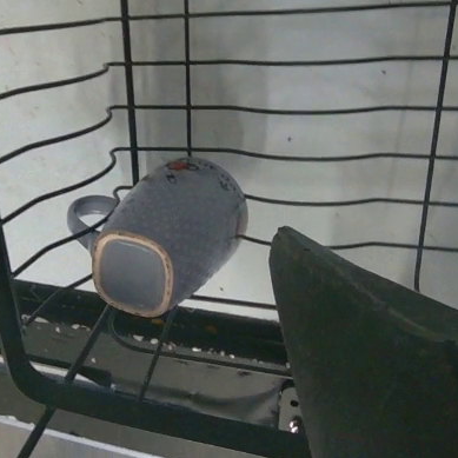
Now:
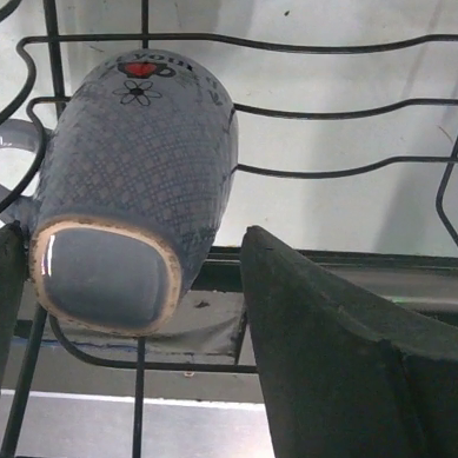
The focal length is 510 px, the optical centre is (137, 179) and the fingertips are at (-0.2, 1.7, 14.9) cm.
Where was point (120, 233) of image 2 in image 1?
[144, 244]
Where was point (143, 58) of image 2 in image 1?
[182, 160]
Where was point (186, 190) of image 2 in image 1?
[192, 235]
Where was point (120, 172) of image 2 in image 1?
[151, 219]
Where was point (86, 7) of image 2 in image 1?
[156, 132]
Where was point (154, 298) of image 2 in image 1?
[160, 289]
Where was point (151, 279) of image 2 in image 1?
[159, 277]
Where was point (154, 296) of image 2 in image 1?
[160, 287]
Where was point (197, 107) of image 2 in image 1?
[209, 189]
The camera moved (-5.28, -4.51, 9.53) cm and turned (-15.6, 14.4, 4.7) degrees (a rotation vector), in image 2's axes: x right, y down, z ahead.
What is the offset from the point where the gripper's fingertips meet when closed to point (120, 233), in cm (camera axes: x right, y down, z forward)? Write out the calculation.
In image 1: (144, 244)
Lens distortion: small
With the camera's turn undone = (144, 244) rotated by (15.6, -14.4, -4.7) degrees = (12, 108)
Parallax in y = 108 - 233 = -125 px
Pixels from centre = 108 - 179 = -71 px
Depth = (focal length * move down - pixels from centre * move ahead) / parallax = (510 * (-4.51) - (-71) * 9.53) / (-125) = (-2300.1 - (-676.63)) / (-125) = -1623.47 / (-125) = 13.0 cm
Right of the camera = (x - centre x) * depth / focal length = (120 - 137) * 13.0 / 510 = -0.4 cm
Down from the camera = (y - centre y) * depth / focal length = (233 - 179) * 13.0 / 510 = 1.4 cm
Offset = (right, down, depth) - fingertips = (-0.4, 1.4, 13.0) - (-0.2, 1.7, 14.9) = (-0.2, -0.3, -1.9) cm
Between the fingers? maybe
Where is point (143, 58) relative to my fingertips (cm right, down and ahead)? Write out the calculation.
In image 1: (182, 160)
Lens distortion: small
With the camera's turn undone = (182, 160) rotated by (15.6, -14.4, -4.7) degrees = (43, 16)
Parallax in x = 43 - 143 = -100 px
Pixels from centre = 43 - 137 = -94 px
Depth = (focal length * move right - pixels from centre * move ahead) / parallax = (510 * (-5.28) - (-94) * 9.53) / (-100) = (-2692.8 - (-895.82)) / (-100) = -1796.98 / (-100) = 18.0 cm
Right of the camera = (x - centre x) * depth / focal length = (143 - 137) * 18.0 / 510 = 0.2 cm
Down from the camera = (y - centre y) * depth / focal length = (58 - 179) * 18.0 / 510 = -4.3 cm
Offset = (right, down, depth) - fingertips = (0.2, -4.3, 18.0) - (-0.2, 1.7, 14.9) = (0.4, -6.0, 3.1) cm
Between the fingers? no
